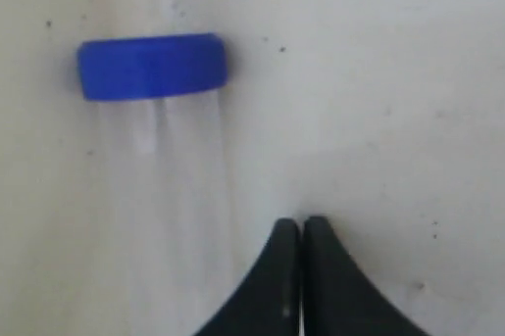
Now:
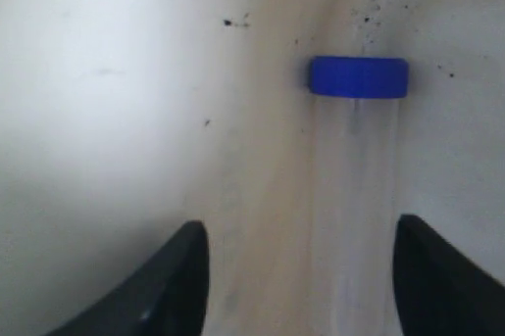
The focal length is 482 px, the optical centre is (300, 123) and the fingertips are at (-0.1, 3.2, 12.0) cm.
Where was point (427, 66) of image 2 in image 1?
[249, 39]
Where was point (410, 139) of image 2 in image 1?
[243, 140]
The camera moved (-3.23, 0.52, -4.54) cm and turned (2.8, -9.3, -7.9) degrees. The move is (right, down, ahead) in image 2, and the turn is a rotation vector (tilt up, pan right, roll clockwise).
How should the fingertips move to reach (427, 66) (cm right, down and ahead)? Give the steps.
Same point in image 1: (249, 39)
Lens distortion: small
Without the rotation = (249, 39) rotated by (-2.8, 9.3, 7.9) degrees = (338, 62)
Shift in x = 338 - 427 = -89 px
Pixels from centre = 338 - 300 = 38 px
Depth = (focal length * move right - pixels from centre * move ahead) / shift = (482 * (-3.23) - 38 * (-4.54)) / (-89) = (-1556.86 - (-172.52)) / (-89) = -1384.34 / (-89) = 15.6 cm
Right of the camera = (x - centre x) * depth / focal length = (427 - 300) * 15.6 / 482 = 4.1 cm
Down from the camera = (y - centre y) * depth / focal length = (66 - 123) * 15.6 / 482 = -1.8 cm
From the fingertips = (right, down, depth) - fingertips = (4.1, -1.8, 15.6) - (-0.1, 3.2, 12.0) = (4.2, -5.0, 3.6) cm
If I closed now, would that point be between the fingertips? no
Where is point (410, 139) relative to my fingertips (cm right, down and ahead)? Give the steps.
Same point in image 1: (243, 140)
Lens distortion: small
Without the rotation = (243, 140) rotated by (-2.8, 9.3, 7.9) degrees = (318, 161)
Shift in x = 318 - 410 = -92 px
Pixels from centre = 318 - 300 = 18 px
Depth = (focal length * move right - pixels from centre * move ahead) / shift = (482 * (-3.23) - 18 * (-4.54)) / (-92) = (-1556.86 - (-81.72)) / (-92) = -1475.14 / (-92) = 16.0 cm
Right of the camera = (x - centre x) * depth / focal length = (410 - 300) * 16.0 / 482 = 3.7 cm
Down from the camera = (y - centre y) * depth / focal length = (139 - 123) * 16.0 / 482 = 0.5 cm
From the fingertips = (right, down, depth) - fingertips = (3.7, 0.5, 16.0) - (-0.1, 3.2, 12.0) = (3.8, -2.7, 4.0) cm
If I closed now, would that point be between the fingertips? no
